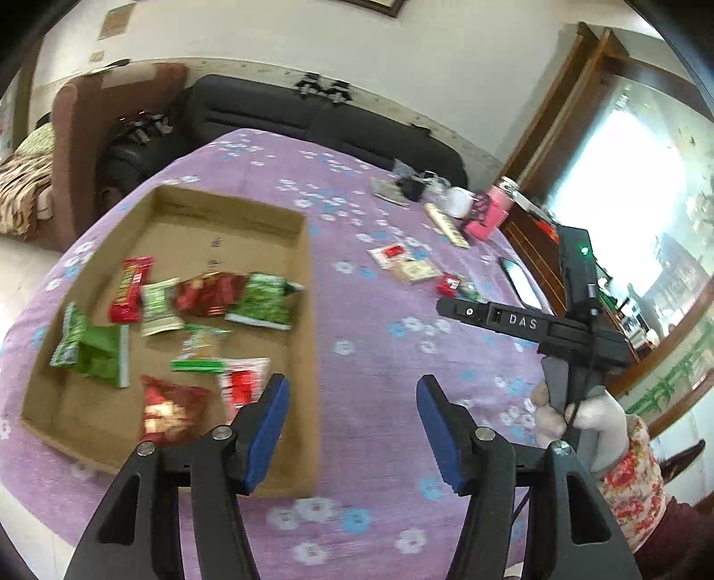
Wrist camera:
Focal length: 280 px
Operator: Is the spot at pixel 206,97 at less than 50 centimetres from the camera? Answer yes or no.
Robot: no
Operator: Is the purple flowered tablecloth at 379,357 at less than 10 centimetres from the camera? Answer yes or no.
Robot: no
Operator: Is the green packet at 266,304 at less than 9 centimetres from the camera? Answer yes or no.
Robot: no
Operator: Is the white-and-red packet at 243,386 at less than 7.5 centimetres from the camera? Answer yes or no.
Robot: no
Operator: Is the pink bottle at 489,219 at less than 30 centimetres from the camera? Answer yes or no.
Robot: no
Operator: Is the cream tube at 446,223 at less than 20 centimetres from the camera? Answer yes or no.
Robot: no
